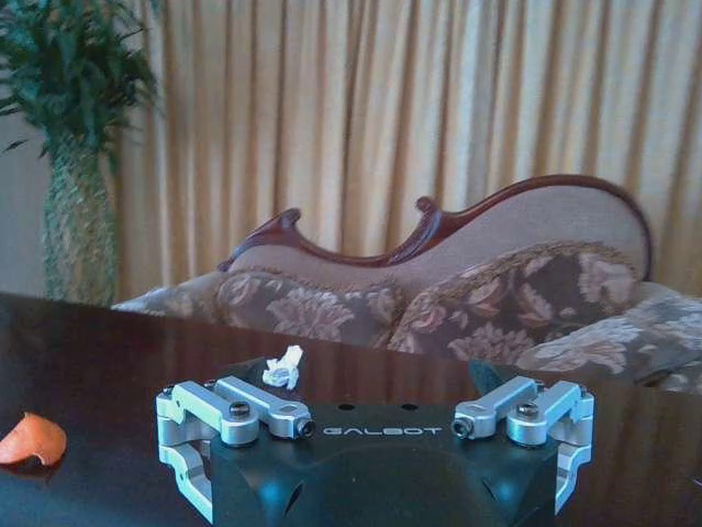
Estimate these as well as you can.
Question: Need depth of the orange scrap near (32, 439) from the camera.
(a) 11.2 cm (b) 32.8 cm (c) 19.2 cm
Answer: b

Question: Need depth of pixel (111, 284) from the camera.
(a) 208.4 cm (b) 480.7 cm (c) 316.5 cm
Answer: a

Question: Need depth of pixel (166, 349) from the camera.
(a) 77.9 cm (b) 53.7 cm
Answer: b

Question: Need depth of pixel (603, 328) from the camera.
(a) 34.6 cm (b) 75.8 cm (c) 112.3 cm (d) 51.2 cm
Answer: c

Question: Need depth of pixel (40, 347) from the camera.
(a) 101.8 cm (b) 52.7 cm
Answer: b

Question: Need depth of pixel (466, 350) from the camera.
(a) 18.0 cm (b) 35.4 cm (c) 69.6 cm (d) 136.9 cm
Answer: d

